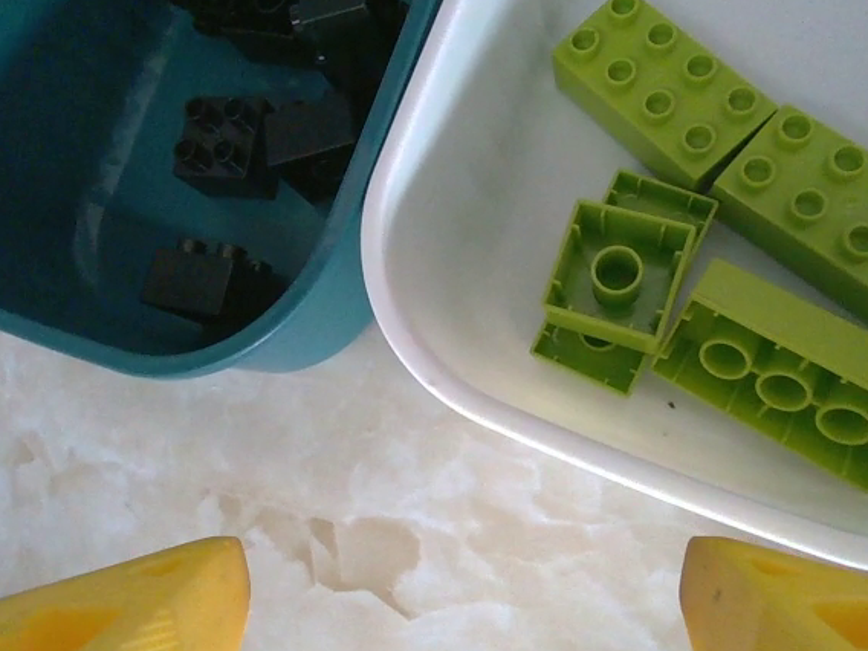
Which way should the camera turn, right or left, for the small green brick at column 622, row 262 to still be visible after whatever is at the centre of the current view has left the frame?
Right.
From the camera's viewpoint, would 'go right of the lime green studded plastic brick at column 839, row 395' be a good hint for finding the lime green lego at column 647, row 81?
No.
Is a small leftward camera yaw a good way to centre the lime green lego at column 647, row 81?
No.
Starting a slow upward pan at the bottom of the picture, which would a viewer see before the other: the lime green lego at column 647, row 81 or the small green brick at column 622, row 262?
The small green brick.
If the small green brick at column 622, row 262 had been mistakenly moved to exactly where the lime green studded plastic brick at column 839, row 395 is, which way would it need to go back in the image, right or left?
Left.
